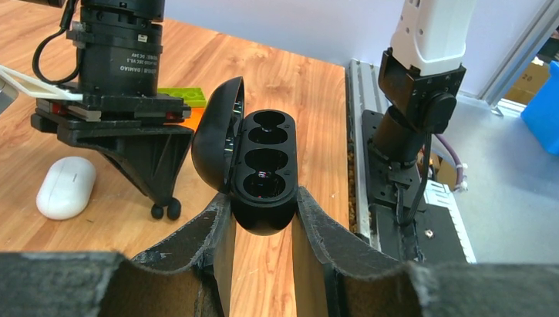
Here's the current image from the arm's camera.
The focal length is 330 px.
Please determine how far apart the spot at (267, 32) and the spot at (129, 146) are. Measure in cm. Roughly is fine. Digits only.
51
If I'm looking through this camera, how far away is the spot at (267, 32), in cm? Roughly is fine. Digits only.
69
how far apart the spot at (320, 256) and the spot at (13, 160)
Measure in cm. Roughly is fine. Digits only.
36
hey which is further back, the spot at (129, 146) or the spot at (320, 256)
spot at (129, 146)
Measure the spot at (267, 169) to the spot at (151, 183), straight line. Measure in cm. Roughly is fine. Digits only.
18
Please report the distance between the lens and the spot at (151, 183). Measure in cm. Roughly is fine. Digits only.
28
